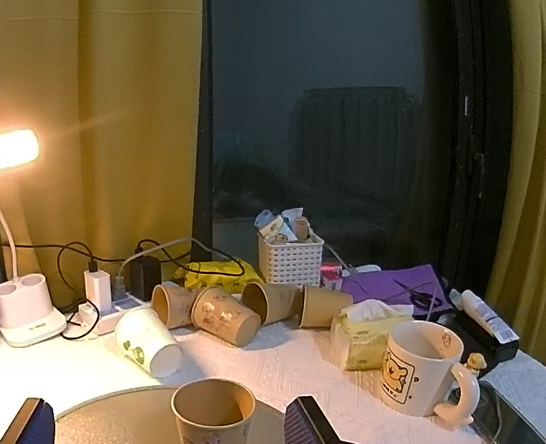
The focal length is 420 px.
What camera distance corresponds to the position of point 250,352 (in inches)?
22.60

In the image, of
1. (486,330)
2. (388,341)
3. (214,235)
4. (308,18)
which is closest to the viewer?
(388,341)

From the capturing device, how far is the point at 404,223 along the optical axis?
1331mm

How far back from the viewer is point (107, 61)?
55.8cm

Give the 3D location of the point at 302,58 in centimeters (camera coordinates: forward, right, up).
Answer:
(95.4, 8.5, 38.9)

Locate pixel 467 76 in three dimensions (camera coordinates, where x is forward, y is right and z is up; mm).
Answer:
(1090, 587, 435)

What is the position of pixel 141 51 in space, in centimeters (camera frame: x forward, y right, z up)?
(57.7, -18.1, 26.3)

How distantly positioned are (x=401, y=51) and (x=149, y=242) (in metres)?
0.970

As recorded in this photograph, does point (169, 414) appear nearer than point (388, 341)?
Yes

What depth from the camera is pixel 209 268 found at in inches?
28.23

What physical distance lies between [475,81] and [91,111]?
1.035 m

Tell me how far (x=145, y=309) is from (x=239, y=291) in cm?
20.3

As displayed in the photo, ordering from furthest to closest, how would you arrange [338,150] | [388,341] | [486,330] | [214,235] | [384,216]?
[384,216] → [338,150] → [214,235] → [486,330] → [388,341]

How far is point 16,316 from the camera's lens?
0.540 m

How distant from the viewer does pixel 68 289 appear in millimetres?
623

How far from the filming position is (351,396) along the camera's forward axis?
1.590 feet

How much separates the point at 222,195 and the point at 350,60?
520mm

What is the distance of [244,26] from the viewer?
0.843m

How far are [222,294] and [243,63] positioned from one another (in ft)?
1.684

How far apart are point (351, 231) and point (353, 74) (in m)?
0.427

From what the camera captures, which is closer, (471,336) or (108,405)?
(108,405)

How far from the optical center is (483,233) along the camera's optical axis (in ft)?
3.748

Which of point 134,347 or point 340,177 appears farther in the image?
point 340,177
